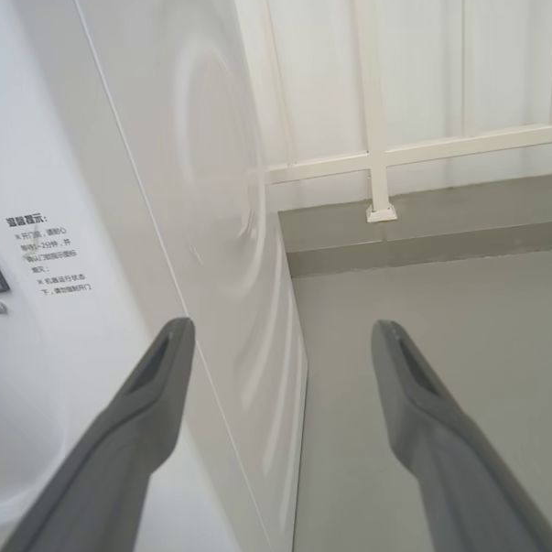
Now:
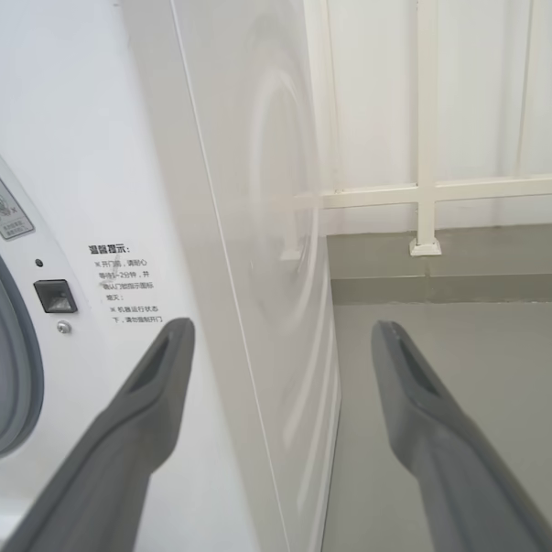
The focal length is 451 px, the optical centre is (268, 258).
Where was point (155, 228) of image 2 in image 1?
[70, 195]
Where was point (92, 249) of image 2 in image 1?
[10, 222]
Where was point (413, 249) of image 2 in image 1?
[369, 216]
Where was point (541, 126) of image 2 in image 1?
[483, 85]
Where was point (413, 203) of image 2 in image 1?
[365, 170]
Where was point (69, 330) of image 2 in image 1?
[4, 310]
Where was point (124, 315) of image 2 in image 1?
[52, 286]
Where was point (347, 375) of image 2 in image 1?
[313, 343]
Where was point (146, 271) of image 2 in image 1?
[66, 239]
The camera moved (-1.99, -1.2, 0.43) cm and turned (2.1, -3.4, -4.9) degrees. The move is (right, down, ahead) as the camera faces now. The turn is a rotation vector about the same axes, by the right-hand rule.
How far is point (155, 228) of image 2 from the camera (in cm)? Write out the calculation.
In image 1: (70, 195)
Lens distortion: small
Without the rotation = (70, 195) rotated by (-2.1, 3.4, 4.9) degrees = (107, 198)
Parallax in x = 107 - 155 = -48 px
Pixels from centre = 107 - 268 = -161 px
Depth = (focal length × move right - pixels from centre × move ahead) / parallax = (451 × (-1.99) - (-161) × 0.43) / (-48) = (-897.49 - (-69.23)) / (-48) = -828.26 / (-48) = 17.3 cm
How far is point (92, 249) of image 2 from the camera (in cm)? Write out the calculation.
In image 1: (10, 222)
Lens distortion: small
Without the rotation = (10, 222) rotated by (-2.1, 3.4, 4.9) degrees = (48, 219)
Parallax in x = 48 - 92 = -44 px
Pixels from centre = 48 - 268 = -220 px
Depth = (focal length × move right - pixels from centre × move ahead) / parallax = (451 × (-1.99) - (-220) × 0.43) / (-44) = (-897.49 - (-94.6)) / (-44) = -802.89 / (-44) = 18.2 cm
